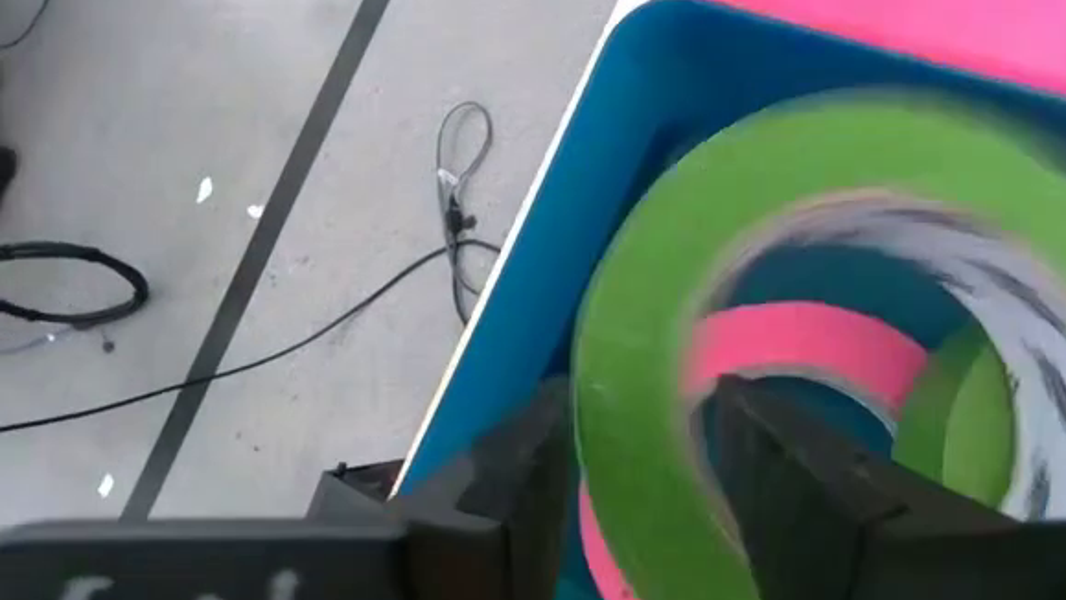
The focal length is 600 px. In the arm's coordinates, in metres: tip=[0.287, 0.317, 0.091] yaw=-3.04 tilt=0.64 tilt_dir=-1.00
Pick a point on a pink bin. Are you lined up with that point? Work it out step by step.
Pink bin: pixel (1061, 28)
Where the gripper would land, going straight down: (649, 406)
Error right in the picture ≈ 0.113 m
Error up in the picture ≈ 0.121 m
Picture right, in the arm's axes = (cos(yaw), sin(yaw)) = (cos(-3.04), sin(-3.04)) = (-0.995, -0.101)
Picture up, in the arm's axes = (-sin(yaw), cos(yaw)) = (0.101, -0.995)
Move = error right × picture right + error up × picture up = 0.113 × (-0.995, -0.101) + 0.121 × (0.101, -0.995) = (-0.100, -0.132) m
New position = tip + move = (0.287, 0.317) + (-0.100, -0.132) = (0.187, 0.185) m
Distance to move = √((-0.100)² + (-0.132)²) = 0.166 m
Lined up (within 0.02 m)? 0.166 ≥ 0.02, so no
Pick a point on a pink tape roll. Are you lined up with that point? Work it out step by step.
Pink tape roll: pixel (799, 334)
Where the gripper would land, going straight down: (649, 406)
Error right in the picture ≈ 0.027 m
Error up in the picture ≈ 0.022 m
Picture right, in the arm's axes = (cos(yaw), sin(yaw)) = (cos(-3.04), sin(-3.04)) = (-0.995, -0.101)
Picture up, in the arm's axes = (-sin(yaw), cos(yaw)) = (0.101, -0.995)
Move = error right × picture right + error up × picture up = 0.027 × (-0.995, -0.101) + 0.022 × (0.101, -0.995) = (-0.025, -0.025) m
New position = tip + move = (0.287, 0.317) + (-0.025, -0.025) = (0.262, 0.292) m
Distance to move = √((-0.025)² + (-0.025)²) = 0.035 m
Lined up (within 0.02 m)? 0.035 ≥ 0.02, so no
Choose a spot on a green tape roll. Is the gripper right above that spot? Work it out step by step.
Green tape roll: pixel (829, 146)
Where the gripper would land, going straight down: (649, 406)
Error right in the picture ≈ 0.035 m
Error up in the picture ≈ 0.045 m
Picture right, in the arm's axes = (cos(yaw), sin(yaw)) = (cos(-3.04), sin(-3.04)) = (-0.995, -0.101)
Picture up, in the arm's axes = (-sin(yaw), cos(yaw)) = (0.101, -0.995)
Move = error right × picture right + error up × picture up = 0.035 × (-0.995, -0.101) + 0.045 × (0.101, -0.995) = (-0.030, -0.048) m
New position = tip + move = (0.287, 0.317) + (-0.030, -0.048) = (0.257, 0.269) m
Distance to move = √((-0.030)² + (-0.048)²) = 0.057 m
Lined up (within 0.02 m)? 0.057 ≥ 0.02, so no
